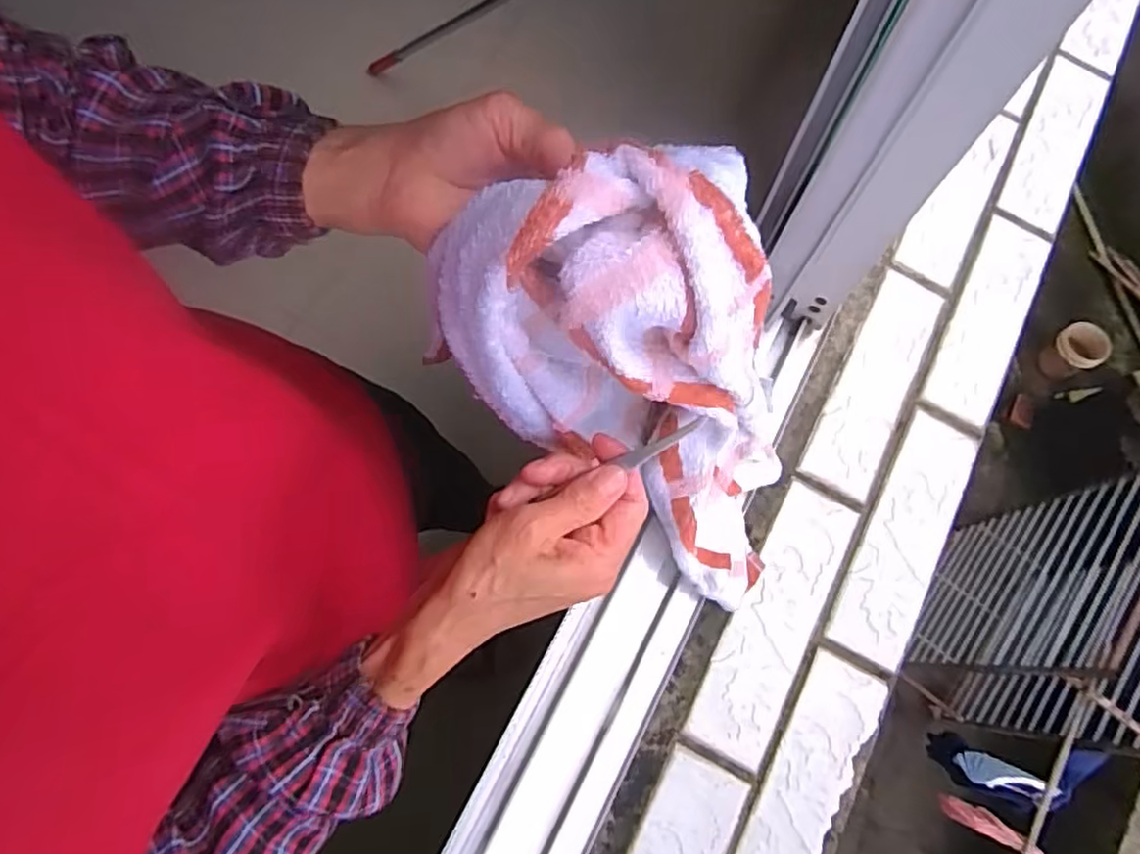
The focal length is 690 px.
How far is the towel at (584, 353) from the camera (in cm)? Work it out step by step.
Edges: (725, 145), (725, 610)
Physical size ≈ 24.9 cm
Size in pixels = 610 - 145 = 465 px
Depth = focal length × physical size / size in pixels = 690 × 24.9 / 465 = 36.9 cm
